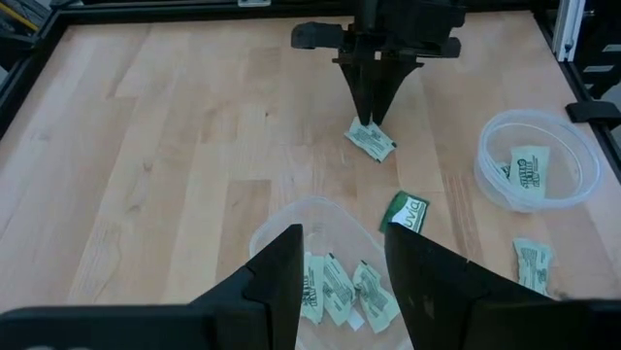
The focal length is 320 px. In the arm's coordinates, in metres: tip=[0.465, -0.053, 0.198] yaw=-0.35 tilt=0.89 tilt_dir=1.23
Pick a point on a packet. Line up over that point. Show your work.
Packet: at (371, 142)
Where the gripper would land: (328, 314)
Gap right in the picture ≈ 0.055 m
Gap up in the picture ≈ 0.182 m
Picture right, in the arm's axes = (cos(yaw), sin(yaw)) = (cos(-0.35), sin(-0.35)) = (0.939, -0.343)
Picture up, in the arm's axes = (-sin(yaw), cos(yaw)) = (0.343, 0.939)
Move = gap right · picture right + gap up · picture up = 0.055 · (0.939, -0.343) + 0.182 · (0.343, 0.939) = (0.114, 0.152) m
New position = tip + move = (0.465, -0.053) + (0.114, 0.152) = (0.579, 0.099) m
Length of the move = √(0.114² + 0.152²) = 0.190 m
Lined up before moving (within 0.02 m)? 0.190 ≥ 0.02, so no
